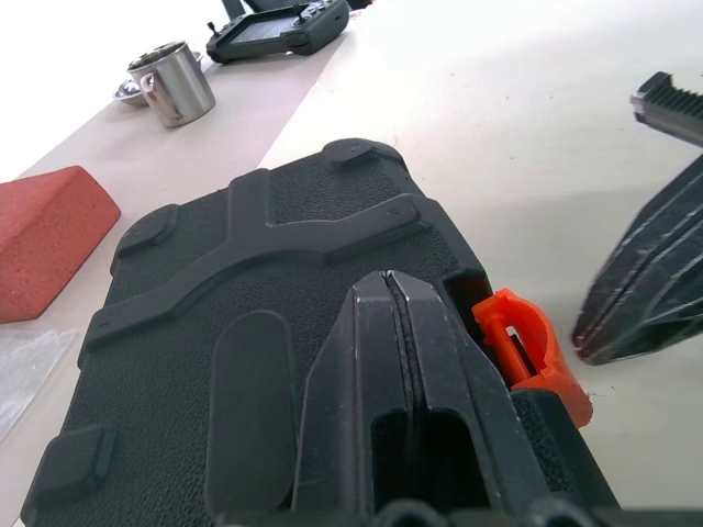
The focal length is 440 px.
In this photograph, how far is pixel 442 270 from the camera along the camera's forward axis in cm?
12.6

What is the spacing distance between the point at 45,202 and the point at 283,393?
291 mm

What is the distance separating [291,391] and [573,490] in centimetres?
6.9

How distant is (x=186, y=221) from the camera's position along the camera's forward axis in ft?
0.658

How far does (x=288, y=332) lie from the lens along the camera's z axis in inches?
5.13

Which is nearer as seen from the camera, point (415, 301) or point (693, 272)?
point (415, 301)

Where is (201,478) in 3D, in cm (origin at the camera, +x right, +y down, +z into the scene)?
(-3.9, 5.6, 11.3)

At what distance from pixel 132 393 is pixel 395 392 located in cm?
11.6

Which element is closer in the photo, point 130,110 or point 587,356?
point 587,356

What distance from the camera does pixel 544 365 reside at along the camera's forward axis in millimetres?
97

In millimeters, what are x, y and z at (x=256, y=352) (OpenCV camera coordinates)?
(-27, 26, 129)

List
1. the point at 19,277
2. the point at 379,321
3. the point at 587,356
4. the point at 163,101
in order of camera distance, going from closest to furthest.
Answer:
1. the point at 379,321
2. the point at 587,356
3. the point at 19,277
4. the point at 163,101

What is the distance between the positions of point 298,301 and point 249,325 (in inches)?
0.68

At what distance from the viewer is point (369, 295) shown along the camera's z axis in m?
0.076

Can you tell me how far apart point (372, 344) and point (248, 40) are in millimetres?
585

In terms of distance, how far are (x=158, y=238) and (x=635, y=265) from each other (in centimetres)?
18.2

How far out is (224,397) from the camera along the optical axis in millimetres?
122

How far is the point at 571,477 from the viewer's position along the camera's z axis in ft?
0.222

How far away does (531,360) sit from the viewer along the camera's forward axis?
0.101 meters

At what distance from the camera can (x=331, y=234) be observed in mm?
150

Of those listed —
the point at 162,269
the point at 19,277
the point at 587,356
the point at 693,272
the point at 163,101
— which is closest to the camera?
the point at 693,272

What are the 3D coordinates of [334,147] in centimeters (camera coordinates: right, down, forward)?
(-0.6, -5.2, 18.8)

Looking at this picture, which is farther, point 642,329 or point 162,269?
point 162,269
